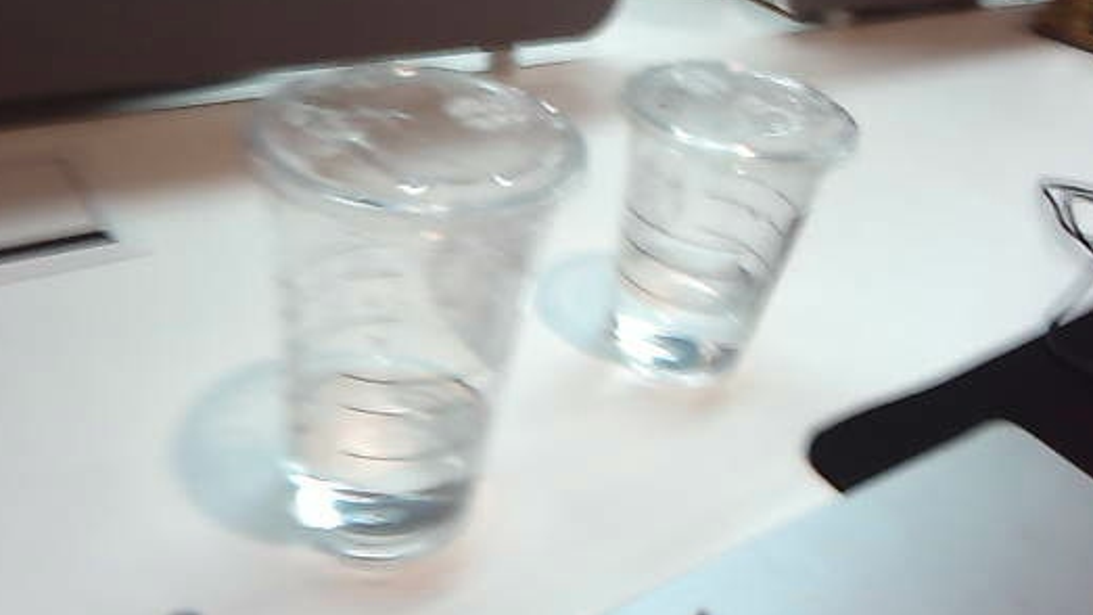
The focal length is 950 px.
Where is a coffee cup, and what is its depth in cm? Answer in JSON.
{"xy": [406, 312], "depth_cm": 25.9}
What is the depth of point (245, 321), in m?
0.420
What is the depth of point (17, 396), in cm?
36.2
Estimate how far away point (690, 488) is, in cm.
37.0
